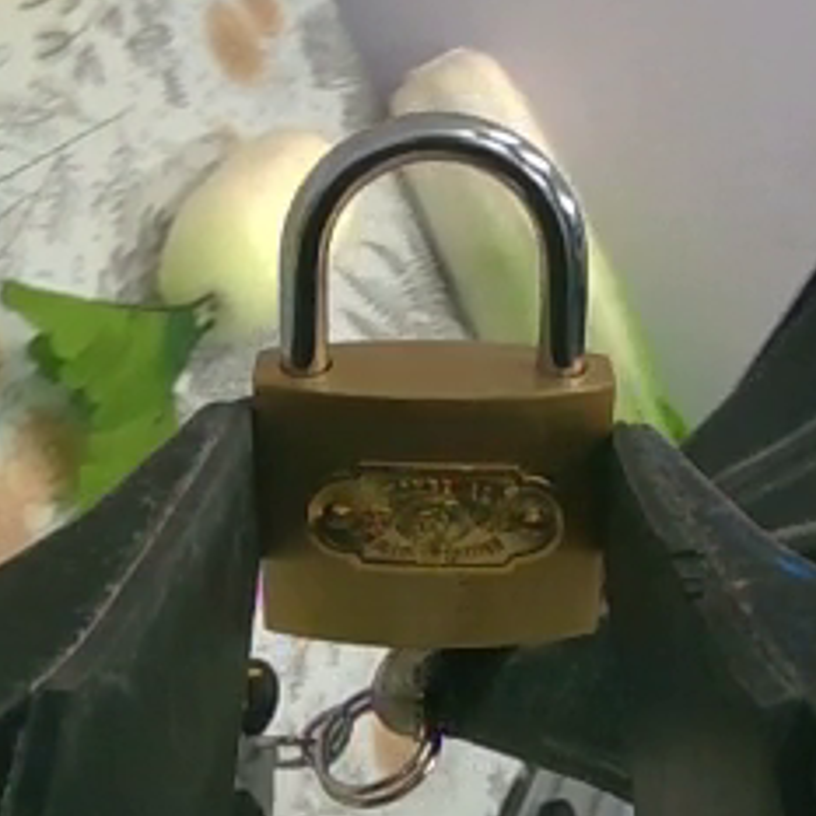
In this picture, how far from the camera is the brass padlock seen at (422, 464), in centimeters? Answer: 13.8 centimeters
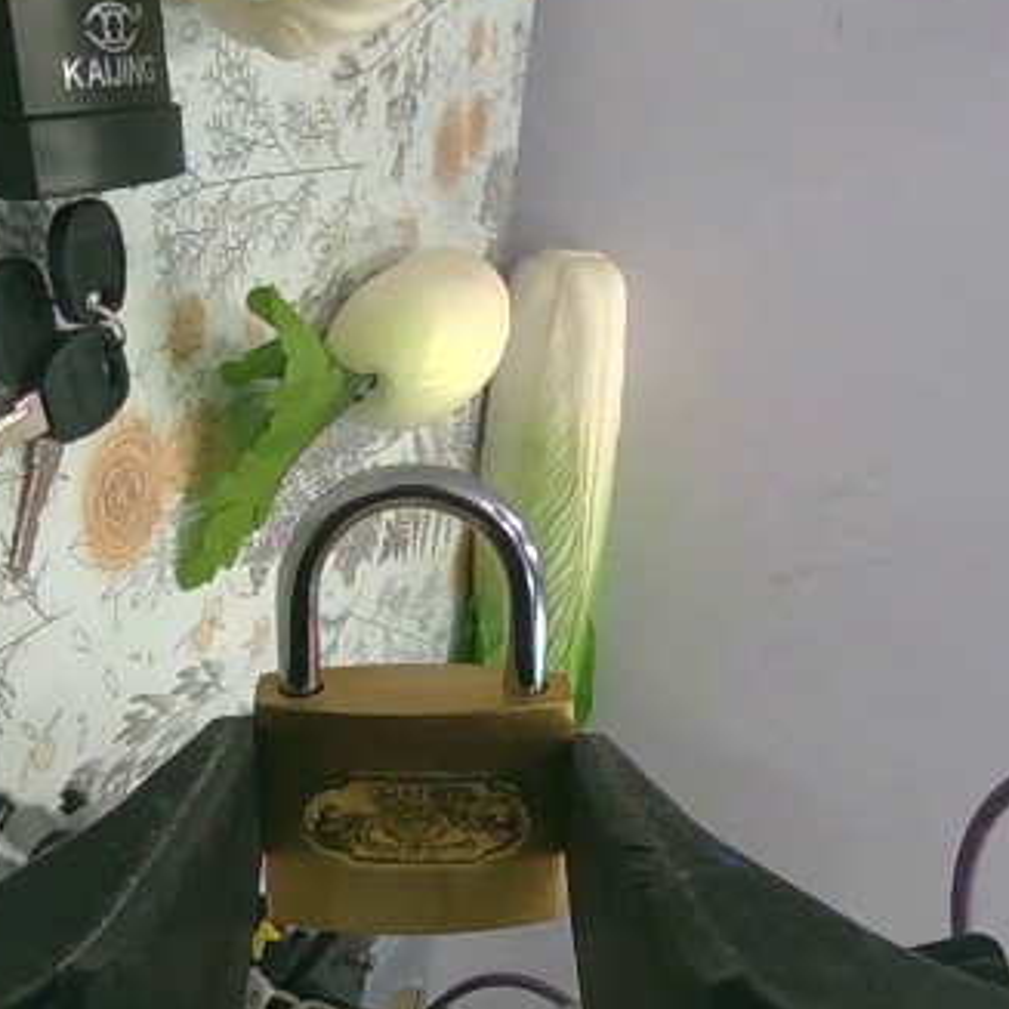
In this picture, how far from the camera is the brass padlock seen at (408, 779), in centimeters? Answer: 13.9 centimeters
